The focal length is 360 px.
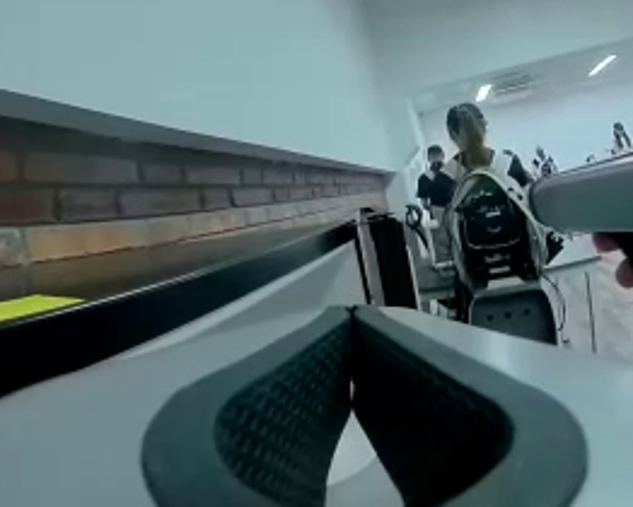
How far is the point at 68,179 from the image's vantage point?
0.517m

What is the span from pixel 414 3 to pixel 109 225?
3.128 metres

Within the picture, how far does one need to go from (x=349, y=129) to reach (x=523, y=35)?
6.845 ft

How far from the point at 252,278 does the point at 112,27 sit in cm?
47.9

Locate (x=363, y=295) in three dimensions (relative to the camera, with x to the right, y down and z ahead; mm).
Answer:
(52, 48, 421)

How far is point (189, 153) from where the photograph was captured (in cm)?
79.4

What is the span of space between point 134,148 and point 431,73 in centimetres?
279.6

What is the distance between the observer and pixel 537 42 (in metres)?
2.372

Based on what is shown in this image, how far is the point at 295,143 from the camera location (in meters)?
1.063

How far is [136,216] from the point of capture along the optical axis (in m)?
0.652

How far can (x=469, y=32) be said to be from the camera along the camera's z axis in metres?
2.517

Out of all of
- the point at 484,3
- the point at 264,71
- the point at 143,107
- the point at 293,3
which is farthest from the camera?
the point at 484,3

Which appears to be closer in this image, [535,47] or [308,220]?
[308,220]

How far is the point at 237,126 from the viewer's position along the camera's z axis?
0.764 metres

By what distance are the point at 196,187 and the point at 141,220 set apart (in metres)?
0.189

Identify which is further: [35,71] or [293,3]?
[293,3]

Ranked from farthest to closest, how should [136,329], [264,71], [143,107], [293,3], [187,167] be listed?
[293,3], [264,71], [187,167], [143,107], [136,329]

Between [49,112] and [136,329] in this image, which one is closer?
[136,329]

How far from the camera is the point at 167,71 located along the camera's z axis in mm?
557

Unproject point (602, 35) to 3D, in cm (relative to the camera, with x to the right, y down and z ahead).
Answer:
(246.5, -170.1, 216.9)

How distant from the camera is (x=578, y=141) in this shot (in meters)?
3.881

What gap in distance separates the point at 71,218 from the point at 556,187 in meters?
0.620

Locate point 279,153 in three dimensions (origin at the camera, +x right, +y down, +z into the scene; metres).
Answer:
(-0.109, -0.279, 1.007)
